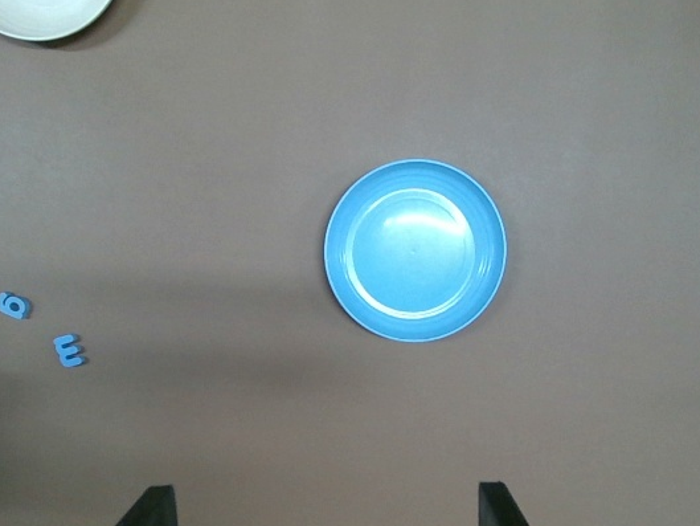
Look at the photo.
Prompt: Not the length, the width: how wide is the blue plate @ 414,239 (cm)?
Response: 19.7 centimetres

